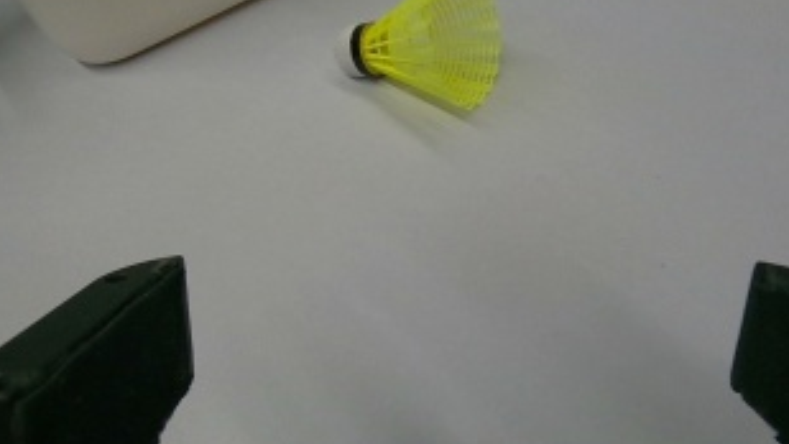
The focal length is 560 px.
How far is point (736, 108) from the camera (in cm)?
24.0
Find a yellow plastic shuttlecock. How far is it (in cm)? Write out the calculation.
Location: (430, 47)
Edge pixels: (401, 4), (469, 109)
Size in pixels = √((469 − 401)² + (109 − 4)²) = 125 px
Actual size ≈ 5.8 cm
Distance = focal length × actual size / size in pixels = 560 × 5.8 / 125 = 26.0 cm
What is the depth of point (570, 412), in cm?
16.4
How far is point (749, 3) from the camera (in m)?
0.295
